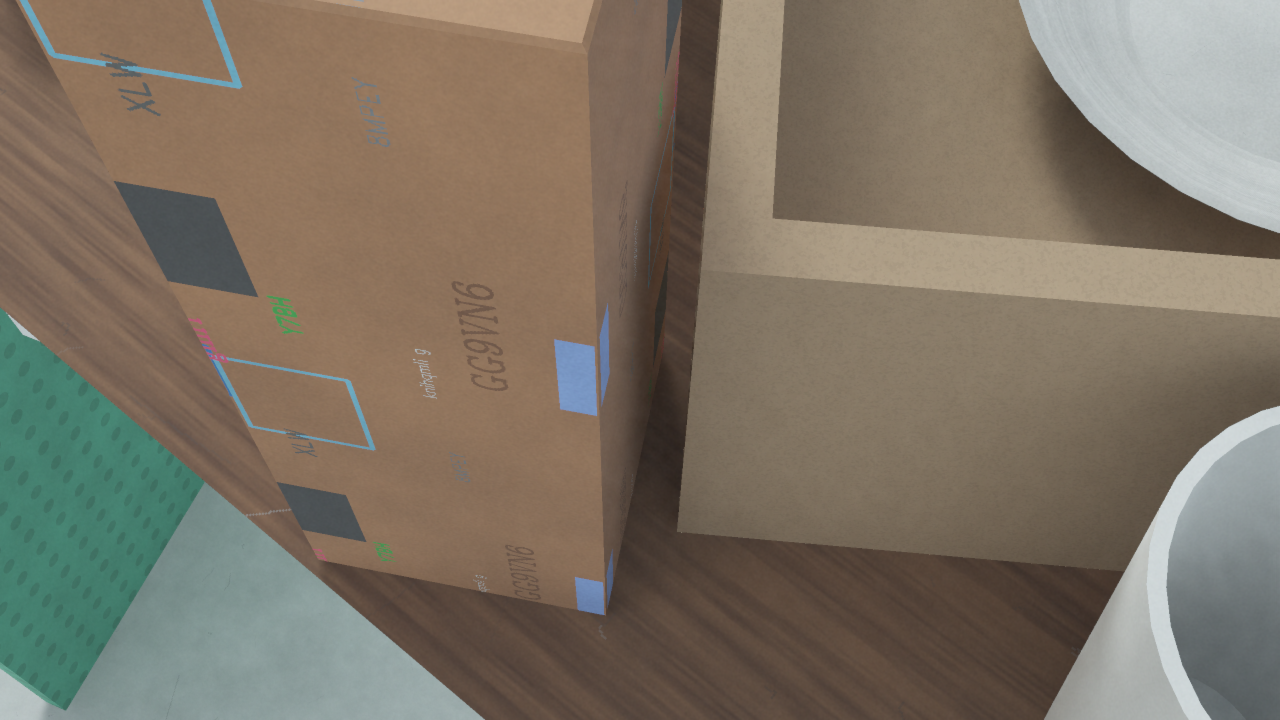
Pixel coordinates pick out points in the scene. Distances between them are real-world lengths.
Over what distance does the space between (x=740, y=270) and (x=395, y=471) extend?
0.085 m

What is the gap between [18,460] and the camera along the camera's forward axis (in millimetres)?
1028

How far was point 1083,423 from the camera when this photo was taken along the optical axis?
27.5cm

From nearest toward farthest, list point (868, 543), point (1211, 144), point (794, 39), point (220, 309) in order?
1. point (220, 309)
2. point (868, 543)
3. point (1211, 144)
4. point (794, 39)

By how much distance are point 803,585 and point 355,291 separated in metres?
0.159

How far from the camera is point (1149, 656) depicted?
22.1 centimetres

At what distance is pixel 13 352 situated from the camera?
0.977 meters

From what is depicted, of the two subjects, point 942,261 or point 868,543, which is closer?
point 942,261

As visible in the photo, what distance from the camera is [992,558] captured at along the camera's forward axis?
34.1cm

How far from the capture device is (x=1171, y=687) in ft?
0.701

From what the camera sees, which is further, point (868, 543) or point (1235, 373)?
point (868, 543)

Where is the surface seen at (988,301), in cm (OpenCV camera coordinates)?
(5.8, -1.0, 23.9)

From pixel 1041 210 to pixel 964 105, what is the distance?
0.129 feet

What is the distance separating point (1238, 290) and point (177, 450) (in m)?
0.246

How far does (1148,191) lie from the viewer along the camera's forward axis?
389 millimetres

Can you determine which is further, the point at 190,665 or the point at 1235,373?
the point at 190,665

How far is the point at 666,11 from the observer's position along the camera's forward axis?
0.231 m

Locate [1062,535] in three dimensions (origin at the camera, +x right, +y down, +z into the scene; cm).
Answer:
(9.6, 4.0, 32.5)

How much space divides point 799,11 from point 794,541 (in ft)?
0.540

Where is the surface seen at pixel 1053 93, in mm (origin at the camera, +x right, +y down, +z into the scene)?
(118, -76, 405)

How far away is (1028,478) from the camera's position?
0.299m

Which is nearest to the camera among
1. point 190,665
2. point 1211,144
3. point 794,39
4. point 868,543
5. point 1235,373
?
point 1235,373

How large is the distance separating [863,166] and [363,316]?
204 mm
